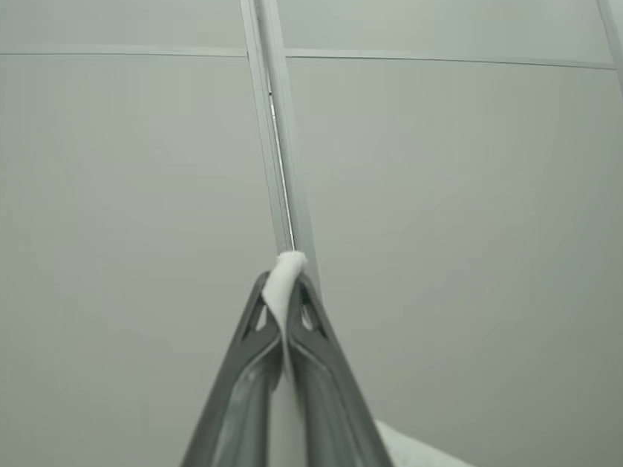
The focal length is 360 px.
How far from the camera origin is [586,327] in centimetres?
86.9

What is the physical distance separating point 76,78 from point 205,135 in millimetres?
231

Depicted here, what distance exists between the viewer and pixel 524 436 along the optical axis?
2.525ft

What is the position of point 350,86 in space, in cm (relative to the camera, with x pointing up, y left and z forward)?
(30.0, -8.0, 76.8)

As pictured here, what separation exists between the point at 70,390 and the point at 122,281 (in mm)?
185

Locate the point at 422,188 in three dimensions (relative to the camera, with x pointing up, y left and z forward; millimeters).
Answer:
(92, -231, 783)

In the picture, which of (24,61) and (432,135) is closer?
(24,61)

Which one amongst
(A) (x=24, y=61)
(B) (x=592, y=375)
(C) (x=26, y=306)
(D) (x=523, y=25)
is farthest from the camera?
(D) (x=523, y=25)

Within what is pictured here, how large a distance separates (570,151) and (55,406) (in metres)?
1.212

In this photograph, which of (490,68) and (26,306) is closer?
(26,306)

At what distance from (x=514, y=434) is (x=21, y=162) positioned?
1070mm

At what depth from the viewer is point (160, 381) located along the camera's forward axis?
57.0 cm

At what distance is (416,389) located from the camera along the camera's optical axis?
707 mm

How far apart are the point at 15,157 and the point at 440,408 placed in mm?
887

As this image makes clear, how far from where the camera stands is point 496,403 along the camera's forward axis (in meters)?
0.759

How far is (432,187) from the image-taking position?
0.792 metres

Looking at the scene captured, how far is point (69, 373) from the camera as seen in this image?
529mm

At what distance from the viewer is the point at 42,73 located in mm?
588

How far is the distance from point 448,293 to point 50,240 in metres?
0.738

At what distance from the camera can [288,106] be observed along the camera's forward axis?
0.721 m

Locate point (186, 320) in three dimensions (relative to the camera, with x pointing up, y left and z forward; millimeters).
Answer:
(-148, 213, 599)

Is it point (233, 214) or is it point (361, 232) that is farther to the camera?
point (361, 232)

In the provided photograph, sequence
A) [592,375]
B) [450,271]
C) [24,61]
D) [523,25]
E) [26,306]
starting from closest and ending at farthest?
[26,306]
[24,61]
[450,271]
[592,375]
[523,25]
